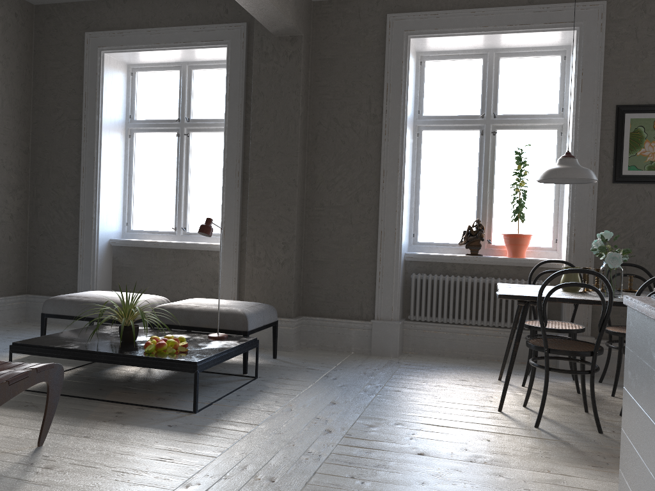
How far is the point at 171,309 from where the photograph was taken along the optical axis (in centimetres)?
429

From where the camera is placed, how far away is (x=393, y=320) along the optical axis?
494 cm

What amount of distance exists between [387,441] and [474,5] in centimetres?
365

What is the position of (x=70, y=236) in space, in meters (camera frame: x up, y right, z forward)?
(0.09, -2.88, 5.80)

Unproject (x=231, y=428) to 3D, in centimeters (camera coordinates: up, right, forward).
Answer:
(-97, -64, 299)

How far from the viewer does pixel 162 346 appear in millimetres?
3416

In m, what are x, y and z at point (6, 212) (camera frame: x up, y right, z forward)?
(0.33, -3.45, 5.65)

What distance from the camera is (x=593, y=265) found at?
4.54 metres

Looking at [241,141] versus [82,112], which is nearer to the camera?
[241,141]

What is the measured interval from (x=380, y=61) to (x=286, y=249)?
72.5 inches

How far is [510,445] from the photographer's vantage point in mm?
2906

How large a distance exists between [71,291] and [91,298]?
149 cm

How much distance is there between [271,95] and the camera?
5.01 meters

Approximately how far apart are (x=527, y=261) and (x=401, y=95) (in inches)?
70.2

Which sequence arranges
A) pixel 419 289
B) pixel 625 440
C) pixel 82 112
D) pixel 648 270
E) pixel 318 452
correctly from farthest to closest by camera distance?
pixel 82 112 > pixel 419 289 > pixel 648 270 > pixel 318 452 > pixel 625 440

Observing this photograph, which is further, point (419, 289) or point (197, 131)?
point (197, 131)

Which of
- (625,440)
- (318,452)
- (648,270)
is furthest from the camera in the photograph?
(648,270)

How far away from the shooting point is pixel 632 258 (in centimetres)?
447

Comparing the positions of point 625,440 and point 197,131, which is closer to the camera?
point 625,440

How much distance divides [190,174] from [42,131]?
1.58 metres

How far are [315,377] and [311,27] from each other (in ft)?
10.2

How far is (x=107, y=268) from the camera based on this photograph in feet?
19.2

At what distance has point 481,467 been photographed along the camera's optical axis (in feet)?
8.57
